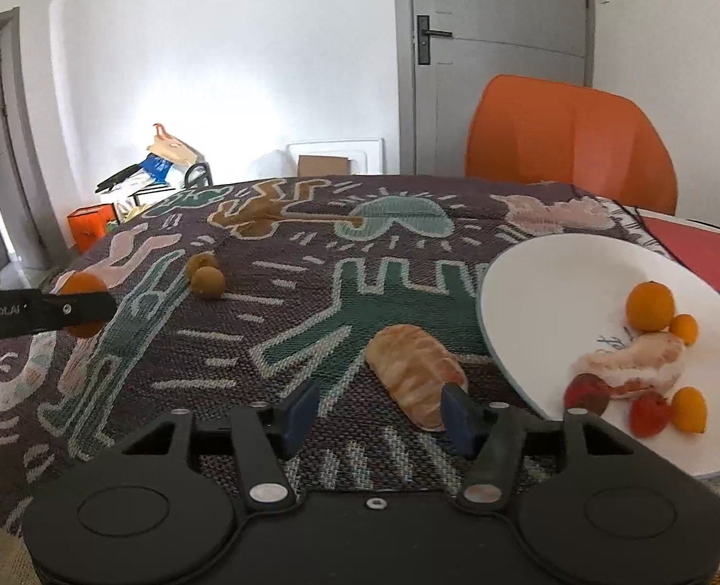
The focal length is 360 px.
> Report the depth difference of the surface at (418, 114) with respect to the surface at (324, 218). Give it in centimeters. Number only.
109.9
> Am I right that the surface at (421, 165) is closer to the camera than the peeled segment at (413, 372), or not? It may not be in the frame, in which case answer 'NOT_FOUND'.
no
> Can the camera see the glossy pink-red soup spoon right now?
no
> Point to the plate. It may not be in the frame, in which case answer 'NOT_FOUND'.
(537, 291)
